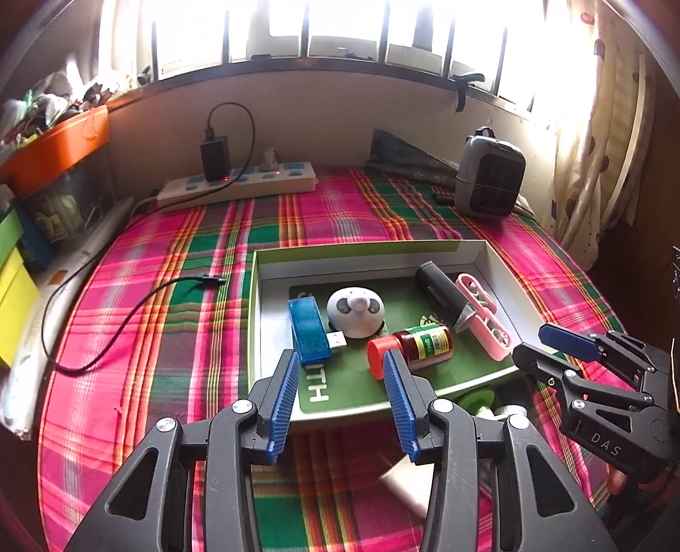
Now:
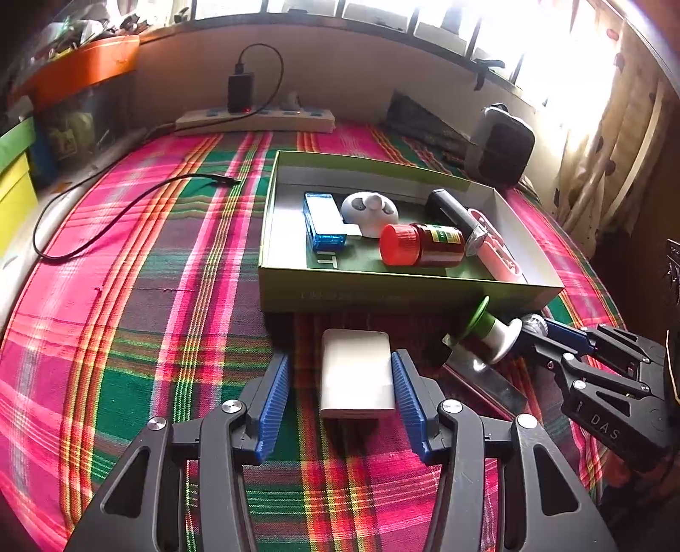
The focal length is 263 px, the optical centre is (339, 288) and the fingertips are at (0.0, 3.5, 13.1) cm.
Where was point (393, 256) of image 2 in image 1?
[381, 372]
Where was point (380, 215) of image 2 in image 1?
[365, 316]
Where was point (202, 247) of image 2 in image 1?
[200, 367]
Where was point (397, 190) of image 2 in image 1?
[384, 265]
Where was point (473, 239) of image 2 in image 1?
[463, 320]
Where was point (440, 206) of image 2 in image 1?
[427, 284]
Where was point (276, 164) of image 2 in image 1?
[256, 263]
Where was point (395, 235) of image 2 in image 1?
[379, 353]
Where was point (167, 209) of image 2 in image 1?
[161, 319]
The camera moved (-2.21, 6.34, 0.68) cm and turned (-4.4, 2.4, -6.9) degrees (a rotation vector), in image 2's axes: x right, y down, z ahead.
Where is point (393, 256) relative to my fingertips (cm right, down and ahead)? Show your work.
Same point in image 1: (381, 372)
Lens distortion: small
With the camera's turn undone = (381, 372) rotated by (4.4, -2.4, 6.9) degrees = (360, 354)
Parallax in y = 354 - 256 = 98 px
Pixels from centre = 354 - 288 = 66 px
Depth = (focal length × move down - pixels from centre × move ahead) / parallax = (263 × 6.34 - 66 × 0.68) / 98 = (1667.42 - 44.88) / 98 = 1622.54 / 98 = 16.6 cm
Right of the camera = (x - centre x) × depth / focal length = (393 - 339) × 16.6 / 263 = 3.4 cm
Down from the camera = (y - centre y) × depth / focal length = (256 - 288) × 16.6 / 263 = -2.0 cm
From the fingertips = (right, down, depth) - fingertips = (3.4, -2.0, 16.6) - (0.0, 3.5, 13.1) = (3.4, -5.5, 3.5) cm
If I closed now, would that point be between the fingertips? no
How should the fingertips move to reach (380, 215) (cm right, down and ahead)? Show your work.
Same point in image 1: (365, 316)
Lens distortion: small
With the camera's turn undone = (365, 316) rotated by (4.4, -2.4, 6.9) degrees = (352, 298)
Parallax in y = 298 - 215 = 83 px
Pixels from centre = 298 - 288 = 10 px
Depth = (focal length × move down - pixels from centre × move ahead) / parallax = (263 × 6.34 - 10 × 0.68) / 83 = (1667.42 - 6.8) / 83 = 1660.62 / 83 = 20.0 cm
Right of the camera ≈ 3.2 cm
Down from the camera ≈ -5.8 cm
From the fingertips = (right, down, depth) - fingertips = (3.2, -5.8, 20.0) - (0.0, 3.5, 13.1) = (3.2, -9.3, 6.9) cm
If I closed now, would that point be between the fingertips? no
